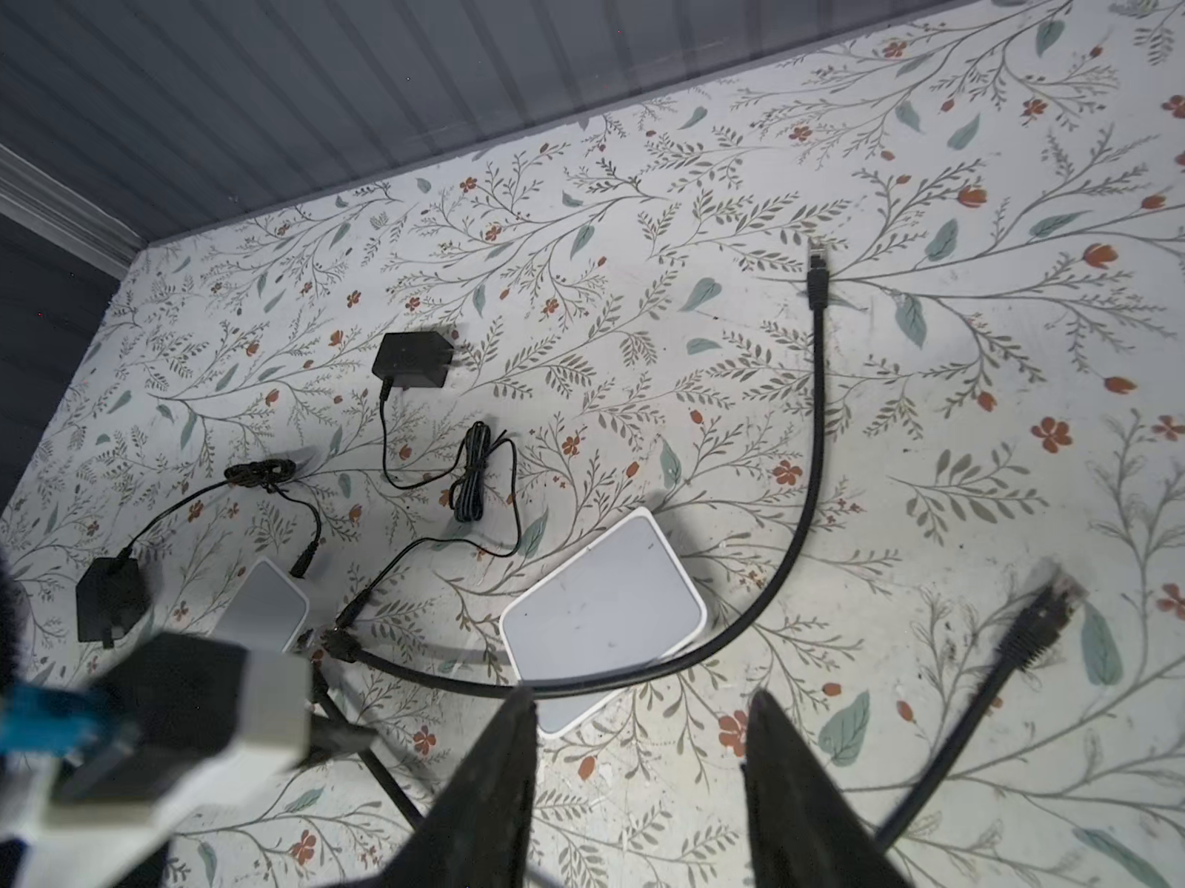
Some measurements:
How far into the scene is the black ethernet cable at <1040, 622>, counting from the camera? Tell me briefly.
Somewhere near 22.0cm.
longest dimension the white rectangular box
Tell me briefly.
It's about 10.2cm long.
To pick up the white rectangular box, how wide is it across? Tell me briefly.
Best guess: 6.1cm.
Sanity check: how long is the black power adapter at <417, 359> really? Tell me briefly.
Looks like 5.8cm.
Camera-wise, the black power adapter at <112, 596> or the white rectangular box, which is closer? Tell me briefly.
The white rectangular box is nearer the lens.
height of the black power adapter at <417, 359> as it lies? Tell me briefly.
It stands 2.6cm high.
